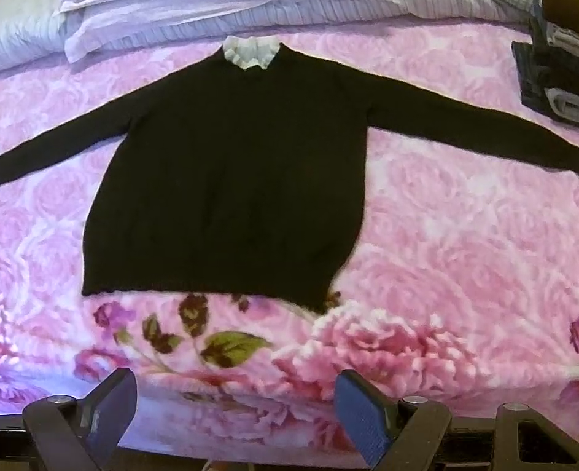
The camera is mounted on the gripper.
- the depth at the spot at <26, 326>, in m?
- 0.572 meters
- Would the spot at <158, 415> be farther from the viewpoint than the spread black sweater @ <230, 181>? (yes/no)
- no
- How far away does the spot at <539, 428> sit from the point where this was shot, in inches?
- 3.1 inches
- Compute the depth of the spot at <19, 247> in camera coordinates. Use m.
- 0.670 meters
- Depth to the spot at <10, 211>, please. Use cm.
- 72.8 centimeters
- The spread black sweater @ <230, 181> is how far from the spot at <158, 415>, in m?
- 0.364 meters
